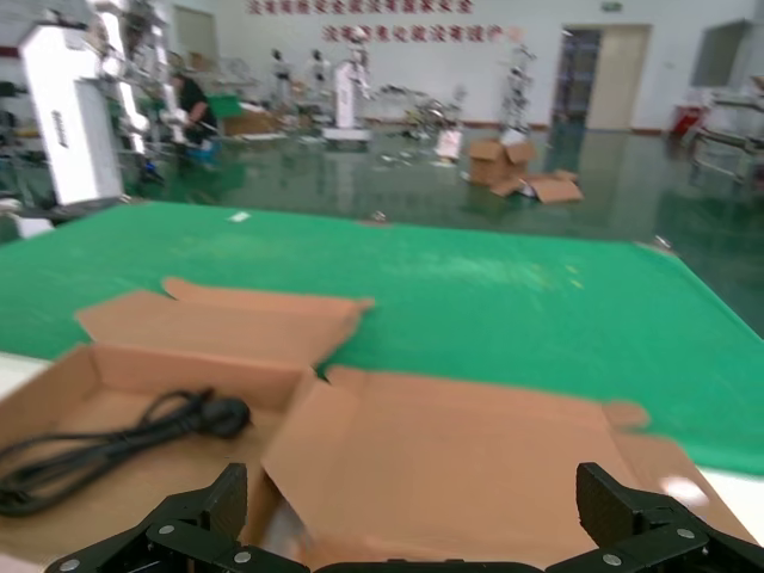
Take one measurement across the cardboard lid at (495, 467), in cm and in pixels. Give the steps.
True size ~ 31.9 cm
Edges: (263, 466), (695, 468)
Size in pixels = sqrt((695 - 263)**2 + (468 - 466)**2) = 432 px
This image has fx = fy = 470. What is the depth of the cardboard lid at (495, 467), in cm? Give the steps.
Distance = focal length * true size / size in pixels = 470 * 31.9 / 432 = 34.7 cm
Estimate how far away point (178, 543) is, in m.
0.098
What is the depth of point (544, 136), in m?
5.549
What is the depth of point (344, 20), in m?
5.761
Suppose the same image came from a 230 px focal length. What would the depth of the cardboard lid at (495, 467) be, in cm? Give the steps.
Distance = focal length * true size / size in pixels = 230 * 31.9 / 432 = 17.0 cm
